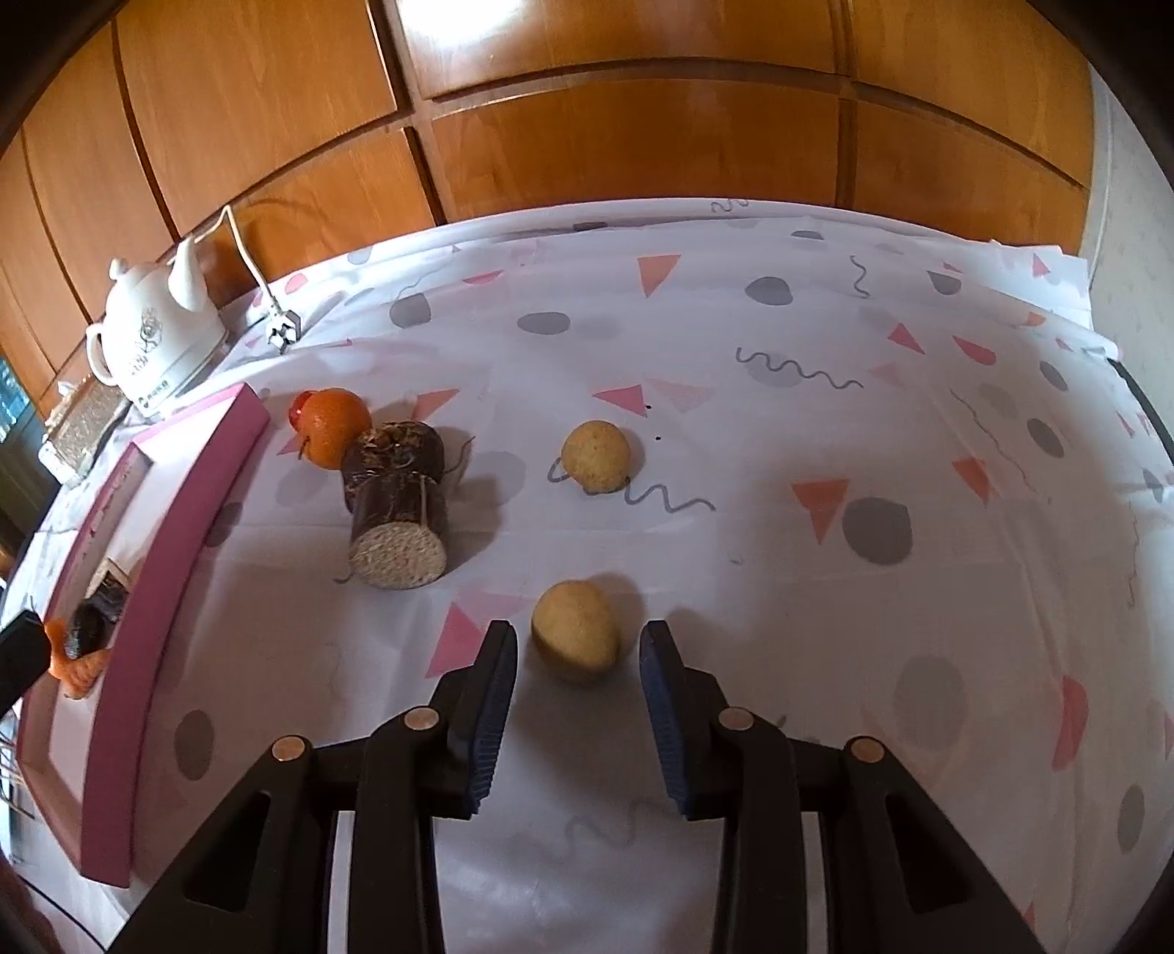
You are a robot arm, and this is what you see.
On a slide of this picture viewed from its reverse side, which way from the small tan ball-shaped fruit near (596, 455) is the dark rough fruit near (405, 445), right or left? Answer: Right
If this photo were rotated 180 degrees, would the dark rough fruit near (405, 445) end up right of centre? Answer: Yes
